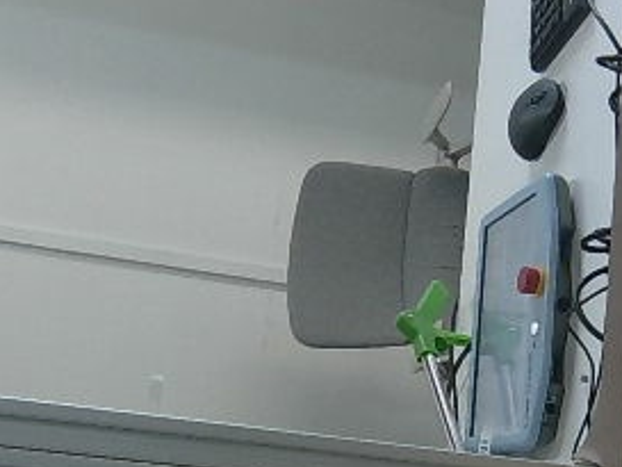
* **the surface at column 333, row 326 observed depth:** 2.24 m
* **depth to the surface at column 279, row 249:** 2.75 m
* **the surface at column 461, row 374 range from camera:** 1.33 m
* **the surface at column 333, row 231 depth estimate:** 2.33 m
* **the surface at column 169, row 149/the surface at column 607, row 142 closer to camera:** The surface at column 607, row 142
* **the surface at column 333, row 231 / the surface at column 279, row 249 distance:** 0.45 m
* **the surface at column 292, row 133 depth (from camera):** 2.84 m
